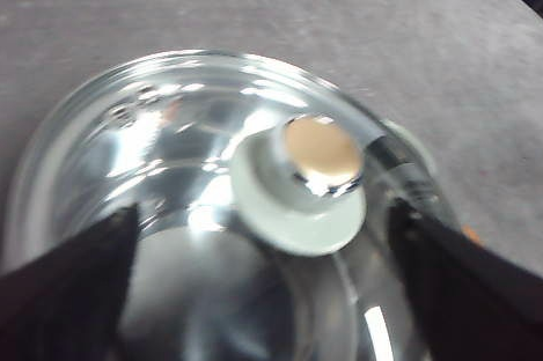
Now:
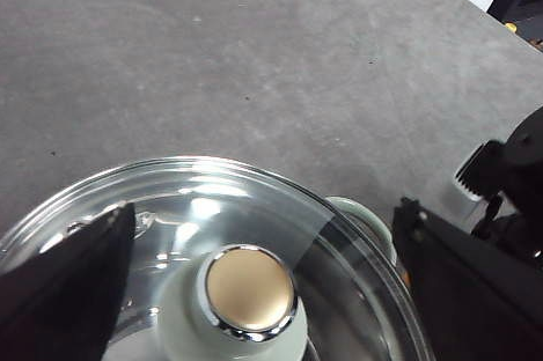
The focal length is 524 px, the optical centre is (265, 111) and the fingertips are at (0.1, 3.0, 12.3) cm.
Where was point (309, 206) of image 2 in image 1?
[360, 122]
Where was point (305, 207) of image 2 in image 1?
[354, 123]
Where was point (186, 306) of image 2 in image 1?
[257, 167]
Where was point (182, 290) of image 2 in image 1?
[253, 152]
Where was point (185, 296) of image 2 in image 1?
[256, 158]
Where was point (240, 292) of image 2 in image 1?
[315, 150]
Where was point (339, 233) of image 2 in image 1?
[387, 152]
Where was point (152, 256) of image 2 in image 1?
[187, 159]
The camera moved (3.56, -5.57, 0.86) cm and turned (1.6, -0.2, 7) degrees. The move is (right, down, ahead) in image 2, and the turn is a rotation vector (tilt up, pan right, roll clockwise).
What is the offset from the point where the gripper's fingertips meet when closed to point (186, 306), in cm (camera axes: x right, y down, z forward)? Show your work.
Same point in image 1: (257, 167)
Lens distortion: small
With the camera's turn undone = (257, 167) rotated by (-1.6, 0.2, -7) degrees = (267, 182)
Disparity in y = 182 - 306 = -124 px
Pixels from centre = 182 - 111 = 71 px
Depth = (focal length * move down - pixels from centre * move ahead) / disparity = (524 * (-5.57) - 71 * 0.86) / (-124) = (-2918.68 - 61.06) / (-124) = -2979.74 / (-124) = 24.0 cm
Right of the camera = (x - centre x) * depth / focal length = (186 - 265) * 24.0 / 524 = -3.6 cm
Down from the camera = (y - centre y) * depth / focal length = (306 - 111) * 24.0 / 524 = 8.9 cm
Offset = (right, down, depth) - fingertips = (-3.6, 8.9, 24.0) - (0.1, 3.0, 12.3) = (-3.7, 5.9, 11.7) cm
If I closed now, would that point be between the fingertips? no
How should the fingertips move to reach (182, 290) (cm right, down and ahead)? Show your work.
Same point in image 1: (253, 152)
Lens distortion: small
With the camera's turn undone = (253, 152) rotated by (-1.6, 0.2, -7) degrees = (261, 168)
Disparity in y = 168 - 290 = -122 px
Pixels from centre = 168 - 111 = 57 px
Depth = (focal length * move down - pixels from centre * move ahead) / disparity = (524 * (-5.57) - 57 * 0.86) / (-122) = (-2918.68 - 49.02) / (-122) = -2967.7 / (-122) = 24.3 cm
Right of the camera = (x - centre x) * depth / focal length = (182 - 265) * 24.3 / 524 = -3.8 cm
Down from the camera = (y - centre y) * depth / focal length = (290 - 111) * 24.3 / 524 = 8.3 cm
Offset = (right, down, depth) - fingertips = (-3.8, 8.3, 24.3) - (0.1, 3.0, 12.3) = (-3.9, 5.3, 12.0) cm
If I closed now, would that point be between the fingertips? no
